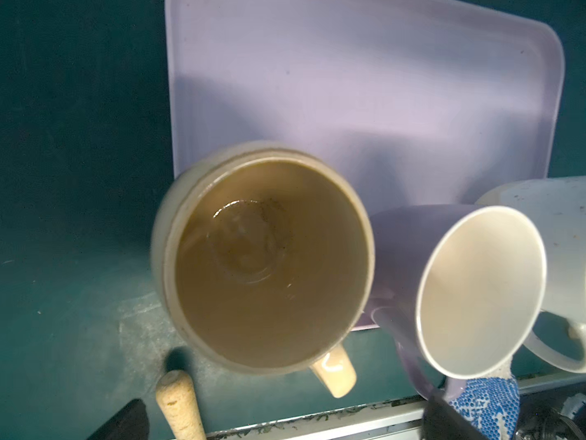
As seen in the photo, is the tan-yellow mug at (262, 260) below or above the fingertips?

In the photo, the tan-yellow mug at (262, 260) is above the fingertips.

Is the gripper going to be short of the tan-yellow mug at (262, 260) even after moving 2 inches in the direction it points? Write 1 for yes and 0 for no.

1

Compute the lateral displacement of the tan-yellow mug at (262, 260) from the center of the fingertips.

0.5 inches left or so.

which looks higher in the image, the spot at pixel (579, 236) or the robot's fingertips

The spot at pixel (579, 236) is higher in the image.

